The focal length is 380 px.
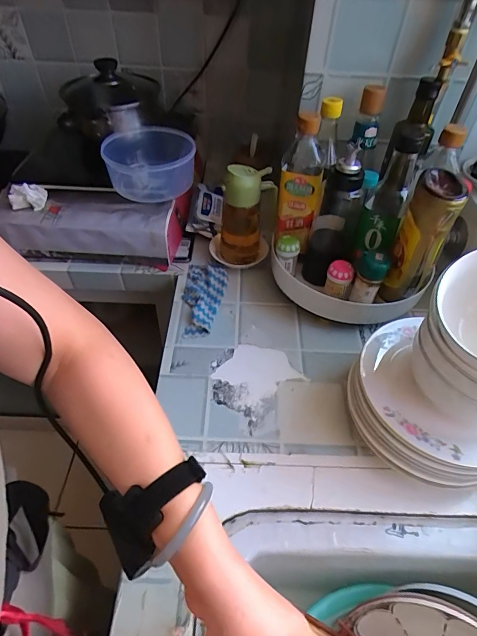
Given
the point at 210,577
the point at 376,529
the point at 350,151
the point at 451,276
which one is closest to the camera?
the point at 210,577

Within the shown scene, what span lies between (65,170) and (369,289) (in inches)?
34.10

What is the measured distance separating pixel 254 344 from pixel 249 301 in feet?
0.309

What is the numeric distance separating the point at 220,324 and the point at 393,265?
27.6 cm

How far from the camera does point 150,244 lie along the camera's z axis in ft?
2.149

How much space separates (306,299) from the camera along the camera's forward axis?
0.598m

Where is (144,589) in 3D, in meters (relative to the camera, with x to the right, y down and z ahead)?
(-0.096, 0.277, 0.390)

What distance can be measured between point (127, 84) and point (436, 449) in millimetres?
777

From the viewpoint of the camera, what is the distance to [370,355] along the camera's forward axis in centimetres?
49.7

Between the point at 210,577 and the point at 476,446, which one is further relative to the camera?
the point at 476,446

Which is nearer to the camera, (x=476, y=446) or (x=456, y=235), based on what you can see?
(x=476, y=446)

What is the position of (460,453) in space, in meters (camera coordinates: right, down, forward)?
(0.235, 0.143, 0.403)

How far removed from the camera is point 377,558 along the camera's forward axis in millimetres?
427

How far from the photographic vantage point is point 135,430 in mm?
303

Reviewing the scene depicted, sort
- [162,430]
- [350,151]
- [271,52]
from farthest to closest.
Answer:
1. [271,52]
2. [350,151]
3. [162,430]

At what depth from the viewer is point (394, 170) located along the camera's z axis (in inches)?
21.01

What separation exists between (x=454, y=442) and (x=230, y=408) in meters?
0.271

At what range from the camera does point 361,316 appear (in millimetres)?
577

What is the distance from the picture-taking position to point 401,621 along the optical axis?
0.422 meters

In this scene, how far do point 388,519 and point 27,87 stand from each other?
44.89 inches

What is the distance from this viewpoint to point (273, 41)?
71.0cm

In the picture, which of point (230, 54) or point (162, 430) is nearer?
point (162, 430)

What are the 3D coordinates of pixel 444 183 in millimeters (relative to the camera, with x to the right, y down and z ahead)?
(261, -170, 483)
